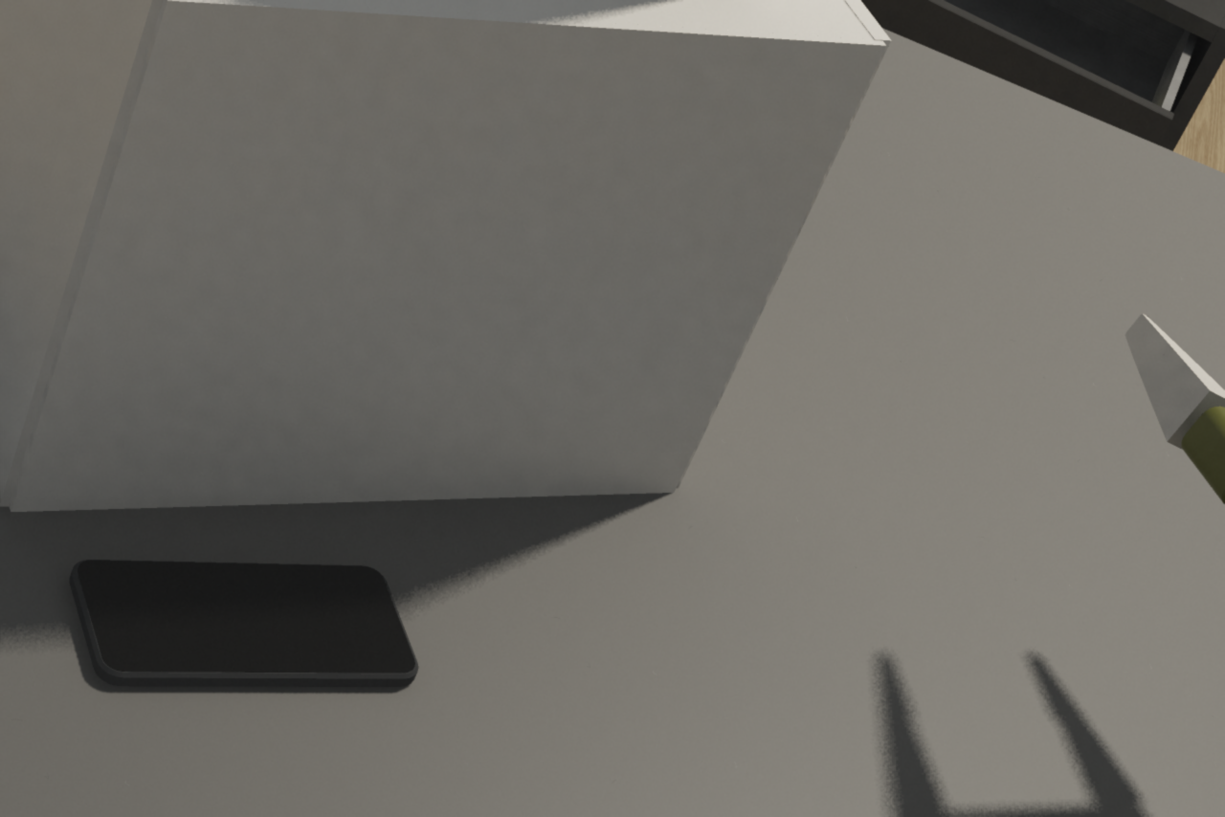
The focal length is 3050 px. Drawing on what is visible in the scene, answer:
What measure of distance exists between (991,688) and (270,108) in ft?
1.553

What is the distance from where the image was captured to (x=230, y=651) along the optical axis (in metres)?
1.286

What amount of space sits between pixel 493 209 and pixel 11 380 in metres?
0.219

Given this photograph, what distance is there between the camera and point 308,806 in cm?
124.4

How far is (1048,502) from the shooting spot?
1.599 m

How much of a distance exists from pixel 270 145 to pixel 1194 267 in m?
0.786

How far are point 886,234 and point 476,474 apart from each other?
0.416 meters

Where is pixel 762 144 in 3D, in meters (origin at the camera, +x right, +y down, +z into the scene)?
(0.066, -0.117, 1.351)

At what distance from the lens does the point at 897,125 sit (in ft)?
6.089

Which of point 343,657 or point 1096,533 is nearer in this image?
point 343,657

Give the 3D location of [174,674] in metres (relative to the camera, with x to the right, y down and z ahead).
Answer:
(-0.182, 0.111, 1.265)

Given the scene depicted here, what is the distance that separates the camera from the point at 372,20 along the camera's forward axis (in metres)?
1.212

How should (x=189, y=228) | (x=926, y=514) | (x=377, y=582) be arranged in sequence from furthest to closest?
(x=926, y=514) > (x=377, y=582) > (x=189, y=228)

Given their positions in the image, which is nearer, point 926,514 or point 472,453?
point 472,453

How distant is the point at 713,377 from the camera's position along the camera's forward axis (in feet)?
4.743

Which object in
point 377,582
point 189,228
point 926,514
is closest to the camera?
point 189,228

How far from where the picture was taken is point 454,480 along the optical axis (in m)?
1.421

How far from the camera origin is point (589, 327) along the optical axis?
4.550 feet

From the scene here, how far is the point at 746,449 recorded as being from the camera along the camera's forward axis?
5.060ft

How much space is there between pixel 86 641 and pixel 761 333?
486 mm

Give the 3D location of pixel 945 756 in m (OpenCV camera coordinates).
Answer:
(0.154, 0.161, 1.410)

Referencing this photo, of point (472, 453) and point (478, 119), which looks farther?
point (472, 453)

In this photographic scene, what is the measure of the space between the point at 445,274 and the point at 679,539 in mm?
213
